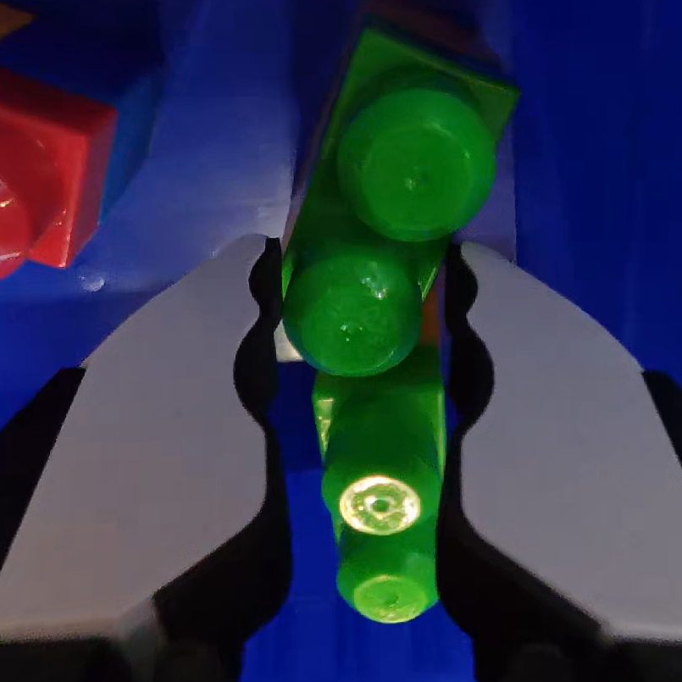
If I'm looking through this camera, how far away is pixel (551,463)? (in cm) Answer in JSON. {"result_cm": 8}
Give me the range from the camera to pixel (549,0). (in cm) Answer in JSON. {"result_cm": 13}
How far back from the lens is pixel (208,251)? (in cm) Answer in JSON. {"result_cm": 21}
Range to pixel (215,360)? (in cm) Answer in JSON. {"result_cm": 10}
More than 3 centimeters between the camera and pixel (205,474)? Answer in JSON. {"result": true}
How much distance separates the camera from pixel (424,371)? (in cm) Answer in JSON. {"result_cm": 17}
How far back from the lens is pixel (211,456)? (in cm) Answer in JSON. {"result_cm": 8}
